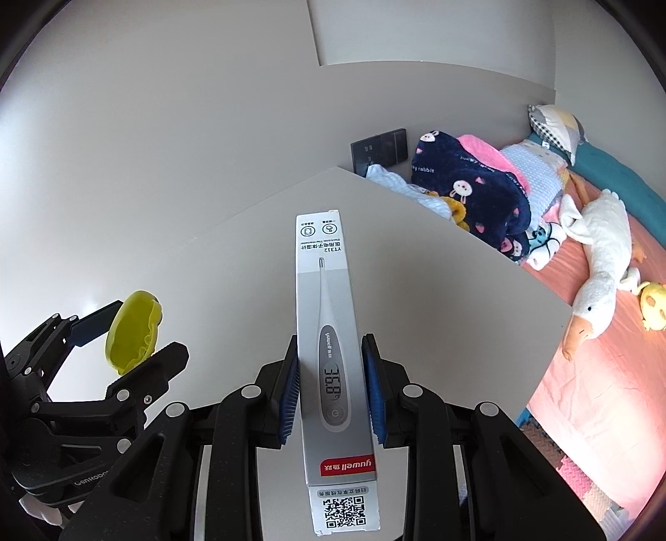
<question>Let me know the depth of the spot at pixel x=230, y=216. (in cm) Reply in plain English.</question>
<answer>Relative to the camera, the spot at pixel x=230, y=216 sits at a depth of 42.9 centimeters.</answer>
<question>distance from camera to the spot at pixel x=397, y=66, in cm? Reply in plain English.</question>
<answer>The spot at pixel x=397, y=66 lies at roughly 41.0 centimeters from the camera.</answer>
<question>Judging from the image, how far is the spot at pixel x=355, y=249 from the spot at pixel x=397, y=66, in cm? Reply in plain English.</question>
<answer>The straight-line distance between the spot at pixel x=355, y=249 and the spot at pixel x=397, y=66 is 45.9 centimeters.</answer>
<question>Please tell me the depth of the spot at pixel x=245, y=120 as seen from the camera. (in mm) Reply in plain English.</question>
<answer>In camera coordinates, the spot at pixel x=245, y=120 has a depth of 337 millimeters.</answer>
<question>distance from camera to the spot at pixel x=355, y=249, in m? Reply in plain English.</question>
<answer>The spot at pixel x=355, y=249 sits 0.327 meters from the camera.</answer>
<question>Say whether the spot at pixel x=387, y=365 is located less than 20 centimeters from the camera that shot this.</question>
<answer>Yes</answer>
